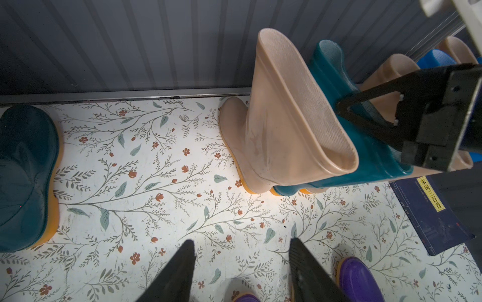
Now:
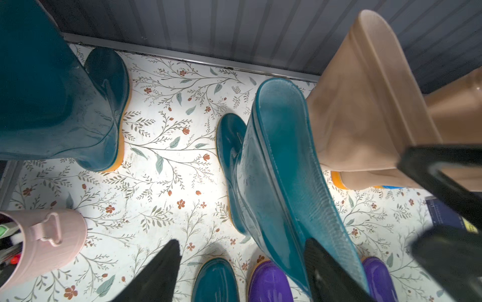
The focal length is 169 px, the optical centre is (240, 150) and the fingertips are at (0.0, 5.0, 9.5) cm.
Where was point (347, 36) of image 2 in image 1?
[257, 57]
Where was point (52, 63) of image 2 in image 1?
out of view
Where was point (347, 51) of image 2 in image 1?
[258, 72]
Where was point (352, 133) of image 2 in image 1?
[281, 148]
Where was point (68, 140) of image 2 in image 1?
out of view
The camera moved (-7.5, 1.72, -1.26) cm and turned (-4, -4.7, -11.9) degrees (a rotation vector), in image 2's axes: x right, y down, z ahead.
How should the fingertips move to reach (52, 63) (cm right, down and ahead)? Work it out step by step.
In image 1: out of view, so can't triangulate
Depth ≈ 17.9 cm
Right of the camera ≈ -20.0 cm
Down from the camera ≈ -8.7 cm
From the fingertips = (right, down, depth) - fingertips = (-20.0, -8.7, 17.9) - (0.0, 5.0, 9.5) = (-20.0, -13.7, 8.4) cm
Between the fingers? no
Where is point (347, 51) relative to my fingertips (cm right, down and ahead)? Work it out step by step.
In image 1: (258, 72)
Lens distortion: small
With the camera's turn undone = (258, 72) rotated by (4, 4.7, 11.9) degrees = (291, 63)
Parallax in x = 291 - 347 = -56 px
Pixels from centre = 291 - 240 = 51 px
Depth = (focal length · move right - pixels from centre · move ahead) / parallax = (169 · (-7.5) - 51 · (-1.26)) / (-56) = (-1267.5 - (-64.26)) / (-56) = -1203.24 / (-56) = 21.5 cm
Right of the camera ≈ 13.5 cm
Down from the camera ≈ -11.8 cm
From the fingertips = (right, down, depth) - fingertips = (13.5, -11.8, 21.5) - (0.0, 5.0, 9.5) = (13.5, -16.8, 12.0) cm
Between the fingers? no
